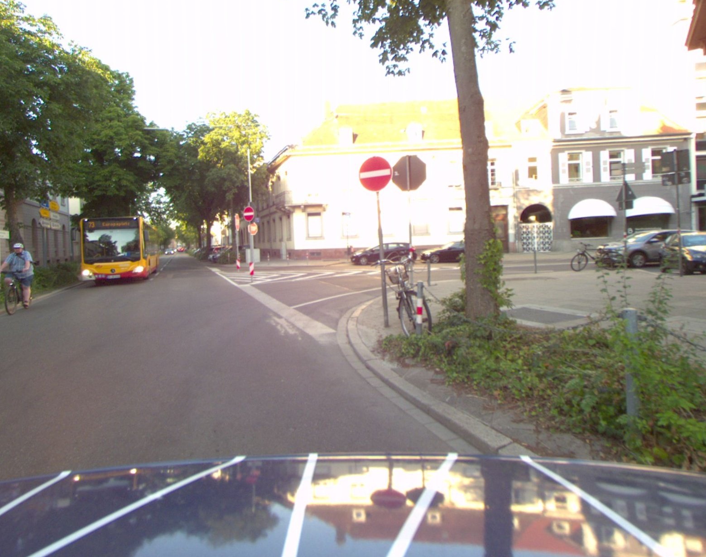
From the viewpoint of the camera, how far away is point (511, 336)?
17.6 ft

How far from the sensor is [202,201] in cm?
3833

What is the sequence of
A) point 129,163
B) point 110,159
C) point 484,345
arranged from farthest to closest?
point 129,163
point 110,159
point 484,345

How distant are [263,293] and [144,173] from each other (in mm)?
22790

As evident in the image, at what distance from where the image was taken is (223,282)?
1729cm

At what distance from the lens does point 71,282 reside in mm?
18975

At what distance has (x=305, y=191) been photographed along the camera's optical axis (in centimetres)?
3142

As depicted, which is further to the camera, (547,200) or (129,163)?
(547,200)

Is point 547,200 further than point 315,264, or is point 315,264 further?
point 547,200

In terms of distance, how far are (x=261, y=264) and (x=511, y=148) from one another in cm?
2067

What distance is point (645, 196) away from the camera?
32.3m

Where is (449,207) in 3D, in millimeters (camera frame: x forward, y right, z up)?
(31915, 7065, 5496)

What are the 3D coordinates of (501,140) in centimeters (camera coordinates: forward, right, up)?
(3183, 1097, 1052)

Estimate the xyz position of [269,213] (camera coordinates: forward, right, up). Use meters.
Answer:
(40.63, -8.69, 6.67)

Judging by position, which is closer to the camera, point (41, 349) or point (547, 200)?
point (41, 349)

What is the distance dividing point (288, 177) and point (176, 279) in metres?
16.6

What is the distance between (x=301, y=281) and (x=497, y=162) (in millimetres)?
21437

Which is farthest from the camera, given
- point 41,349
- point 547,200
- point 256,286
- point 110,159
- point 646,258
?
point 547,200

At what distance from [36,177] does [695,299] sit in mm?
18275

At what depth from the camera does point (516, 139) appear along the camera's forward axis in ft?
104

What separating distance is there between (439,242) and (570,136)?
12.3 m

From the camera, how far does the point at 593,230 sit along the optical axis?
33.7m

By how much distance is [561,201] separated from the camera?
105ft
